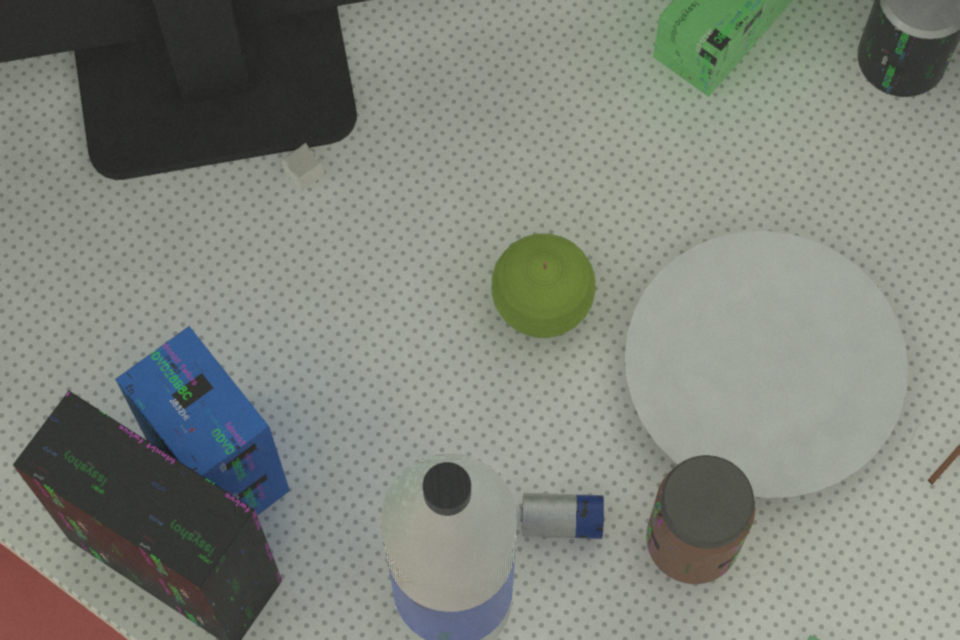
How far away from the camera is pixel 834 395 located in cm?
161.5

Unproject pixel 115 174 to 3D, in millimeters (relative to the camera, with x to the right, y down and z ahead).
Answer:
(-293, -117, 1675)

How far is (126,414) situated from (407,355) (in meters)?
0.223

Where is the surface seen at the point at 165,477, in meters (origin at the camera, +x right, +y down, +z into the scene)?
(-0.209, 0.105, 1.384)

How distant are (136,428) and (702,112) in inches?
20.61

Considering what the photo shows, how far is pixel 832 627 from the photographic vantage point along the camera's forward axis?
155.5 centimetres

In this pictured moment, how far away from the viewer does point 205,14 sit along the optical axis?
5.149ft

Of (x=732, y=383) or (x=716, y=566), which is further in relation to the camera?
(x=732, y=383)

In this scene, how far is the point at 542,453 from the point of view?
1603 mm

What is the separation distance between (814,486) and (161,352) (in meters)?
0.500

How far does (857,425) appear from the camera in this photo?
5.239ft

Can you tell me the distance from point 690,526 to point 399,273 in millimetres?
339

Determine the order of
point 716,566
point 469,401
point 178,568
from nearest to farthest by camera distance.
point 178,568 → point 716,566 → point 469,401

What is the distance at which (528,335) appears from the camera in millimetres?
1609

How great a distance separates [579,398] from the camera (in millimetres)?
1618

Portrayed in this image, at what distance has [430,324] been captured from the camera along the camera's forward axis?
1.640 metres

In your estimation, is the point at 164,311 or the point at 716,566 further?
the point at 164,311

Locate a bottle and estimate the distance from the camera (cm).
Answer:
[450,548], 130.7 cm
